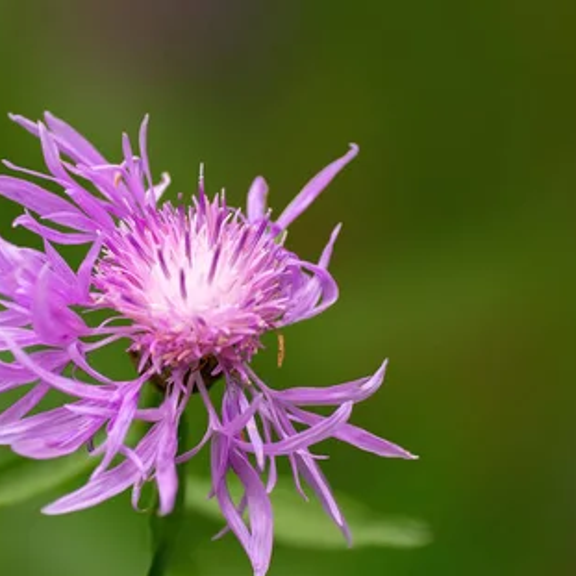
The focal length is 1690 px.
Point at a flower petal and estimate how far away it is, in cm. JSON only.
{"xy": [313, 189], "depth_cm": 15.8}
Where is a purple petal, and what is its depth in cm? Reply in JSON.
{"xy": [256, 517], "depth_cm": 14.4}
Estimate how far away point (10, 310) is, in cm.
14.6
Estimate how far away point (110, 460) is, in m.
0.139
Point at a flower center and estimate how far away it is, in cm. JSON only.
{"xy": [195, 284], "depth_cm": 15.0}
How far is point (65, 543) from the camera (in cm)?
20.8
